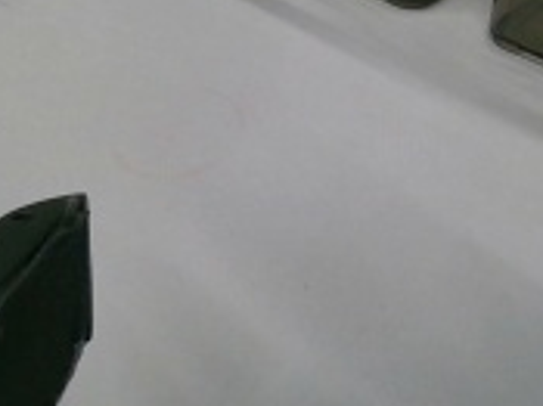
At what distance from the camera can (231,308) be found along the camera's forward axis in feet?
0.513

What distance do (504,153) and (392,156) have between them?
0.030 metres

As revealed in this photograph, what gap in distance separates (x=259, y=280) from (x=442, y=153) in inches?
2.48

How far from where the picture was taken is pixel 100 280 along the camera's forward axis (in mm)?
165

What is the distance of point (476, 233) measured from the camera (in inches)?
6.46

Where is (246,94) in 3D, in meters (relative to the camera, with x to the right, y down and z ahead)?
(-0.008, -0.034, 0.207)

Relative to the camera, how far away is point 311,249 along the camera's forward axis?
0.165 m

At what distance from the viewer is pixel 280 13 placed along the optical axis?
234 millimetres

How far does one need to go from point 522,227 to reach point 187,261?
8.2 centimetres

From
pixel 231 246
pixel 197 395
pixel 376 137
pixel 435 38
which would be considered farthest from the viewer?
pixel 435 38

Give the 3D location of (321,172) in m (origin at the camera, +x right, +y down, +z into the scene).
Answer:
(0.013, -0.008, 0.182)

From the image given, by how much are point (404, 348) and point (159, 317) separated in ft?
0.182

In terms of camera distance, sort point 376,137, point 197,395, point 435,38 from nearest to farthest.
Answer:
point 197,395
point 376,137
point 435,38

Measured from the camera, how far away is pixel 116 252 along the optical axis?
0.560ft

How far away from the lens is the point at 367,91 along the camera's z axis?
0.204m

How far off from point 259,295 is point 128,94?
89 mm

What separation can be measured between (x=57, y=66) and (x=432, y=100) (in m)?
0.124

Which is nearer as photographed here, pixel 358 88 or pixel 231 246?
pixel 231 246

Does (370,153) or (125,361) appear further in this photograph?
(370,153)

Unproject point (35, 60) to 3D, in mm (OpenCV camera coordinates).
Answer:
(-81, -49, 228)

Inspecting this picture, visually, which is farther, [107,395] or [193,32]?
[193,32]

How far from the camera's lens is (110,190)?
0.185 metres

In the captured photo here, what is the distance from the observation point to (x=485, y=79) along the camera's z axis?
0.203 metres
